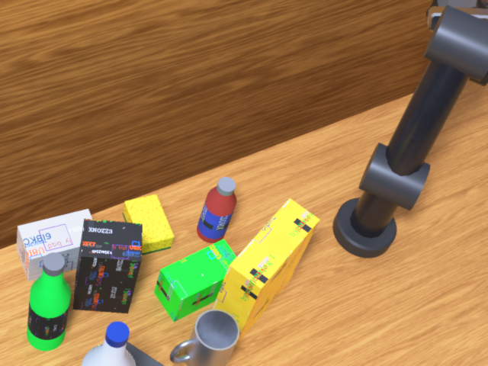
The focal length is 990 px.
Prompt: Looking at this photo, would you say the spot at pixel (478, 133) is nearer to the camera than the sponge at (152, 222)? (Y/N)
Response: N

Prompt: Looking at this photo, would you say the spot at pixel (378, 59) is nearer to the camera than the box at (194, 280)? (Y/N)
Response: N

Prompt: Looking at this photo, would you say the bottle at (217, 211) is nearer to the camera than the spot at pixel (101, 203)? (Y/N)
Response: Y

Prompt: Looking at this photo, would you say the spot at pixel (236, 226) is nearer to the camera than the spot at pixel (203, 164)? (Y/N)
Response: Y

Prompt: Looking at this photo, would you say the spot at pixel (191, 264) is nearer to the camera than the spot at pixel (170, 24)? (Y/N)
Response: Y

